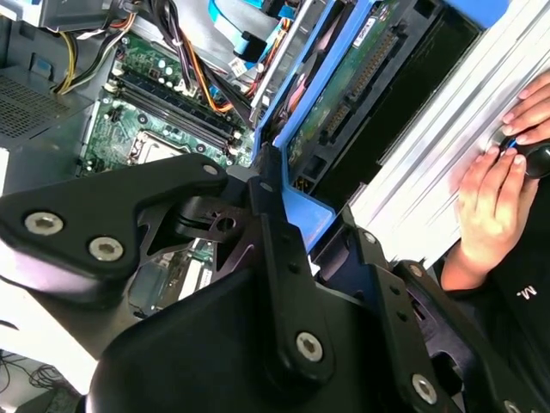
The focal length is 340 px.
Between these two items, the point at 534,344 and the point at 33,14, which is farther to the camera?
the point at 534,344

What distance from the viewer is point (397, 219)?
491 mm

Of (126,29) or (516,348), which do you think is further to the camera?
(516,348)

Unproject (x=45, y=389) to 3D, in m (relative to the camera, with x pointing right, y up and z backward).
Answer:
(-1.284, -1.040, -1.896)

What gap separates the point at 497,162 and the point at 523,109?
6.4 centimetres

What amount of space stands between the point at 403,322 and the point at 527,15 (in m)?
0.43

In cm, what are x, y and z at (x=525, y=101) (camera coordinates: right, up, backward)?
(29.1, 12.0, -38.9)

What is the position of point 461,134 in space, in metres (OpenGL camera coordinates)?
(0.236, 0.088, -0.425)

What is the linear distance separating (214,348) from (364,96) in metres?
0.09

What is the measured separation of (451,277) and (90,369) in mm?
639

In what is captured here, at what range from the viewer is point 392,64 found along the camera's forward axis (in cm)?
11.0

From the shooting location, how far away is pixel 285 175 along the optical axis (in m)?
0.13

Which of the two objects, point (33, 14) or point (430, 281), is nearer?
point (430, 281)

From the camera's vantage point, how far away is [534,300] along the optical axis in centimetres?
50.1

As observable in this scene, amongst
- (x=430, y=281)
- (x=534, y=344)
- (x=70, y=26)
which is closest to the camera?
(x=430, y=281)

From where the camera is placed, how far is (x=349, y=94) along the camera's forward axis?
11.8 centimetres

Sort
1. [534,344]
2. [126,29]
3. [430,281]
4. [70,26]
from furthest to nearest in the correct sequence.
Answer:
[534,344] > [126,29] > [70,26] > [430,281]

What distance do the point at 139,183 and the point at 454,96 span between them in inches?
16.53

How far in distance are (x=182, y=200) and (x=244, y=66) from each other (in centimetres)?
27.3

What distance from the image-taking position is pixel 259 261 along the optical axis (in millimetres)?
84

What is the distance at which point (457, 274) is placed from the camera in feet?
1.89

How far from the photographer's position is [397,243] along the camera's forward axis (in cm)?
51.3

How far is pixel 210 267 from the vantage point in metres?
0.51
